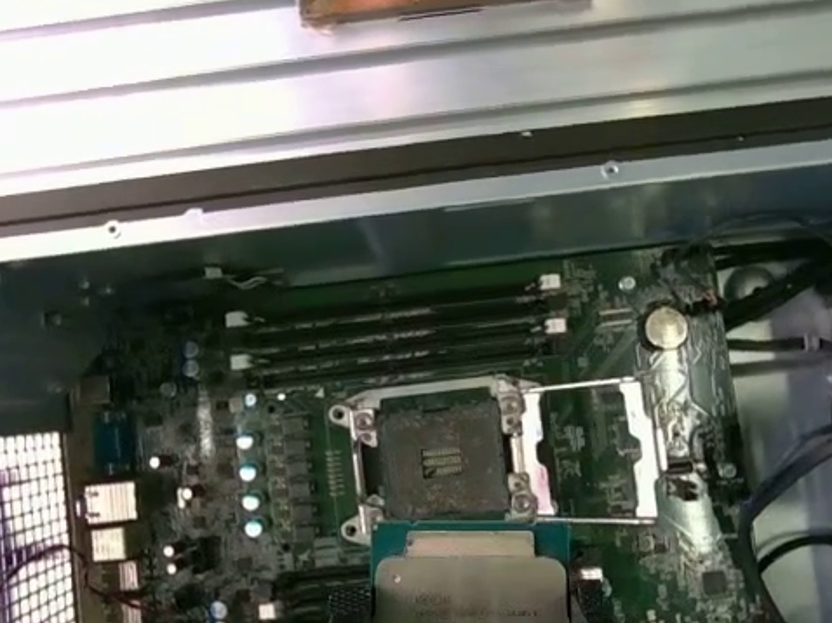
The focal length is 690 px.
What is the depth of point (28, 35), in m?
0.370
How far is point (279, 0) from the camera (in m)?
0.370
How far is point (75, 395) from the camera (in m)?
0.310
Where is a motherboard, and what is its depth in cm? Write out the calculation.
Pixel: (261, 416)
Opposite edges: (78, 493), (738, 467)
Size in pixels = √((738 − 78)² + (493 − 467)²) = 661 px
Physical size ≈ 30.2 cm
Depth = focal length × physical size ÷ size in pixels = 690 × 30.2 ÷ 661 = 31.5 cm
